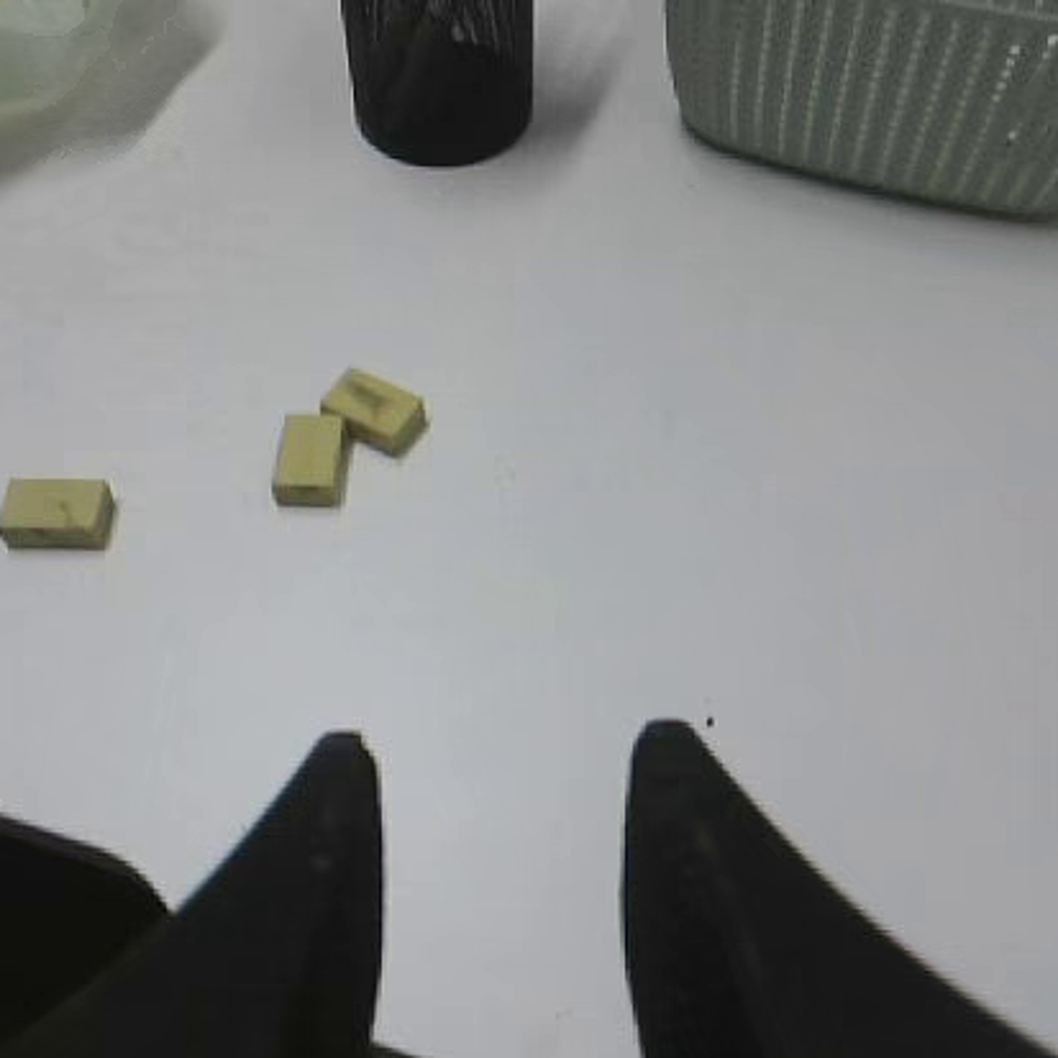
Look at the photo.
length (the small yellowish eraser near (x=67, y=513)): 34 mm
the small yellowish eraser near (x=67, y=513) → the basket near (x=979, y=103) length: 334 mm
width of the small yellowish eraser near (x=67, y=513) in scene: 22 mm
